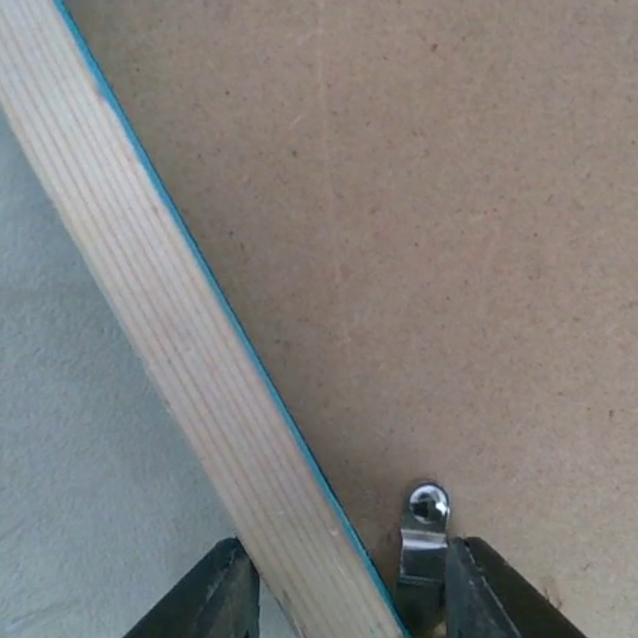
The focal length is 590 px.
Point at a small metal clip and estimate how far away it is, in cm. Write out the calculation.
Location: (424, 527)
Edges: (416, 635), (428, 480)
Span in pixels = √((428 - 416)² + (635 - 480)²) = 155 px
Physical span ≈ 2.7 cm
Distance from the camera = focal length · physical span / span in pixels = 590 · 2.7 / 155 = 10.3 cm
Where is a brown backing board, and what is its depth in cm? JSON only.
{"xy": [512, 237], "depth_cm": 10.7}
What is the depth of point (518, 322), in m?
0.107
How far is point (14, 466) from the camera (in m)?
0.104
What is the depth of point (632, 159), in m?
0.107
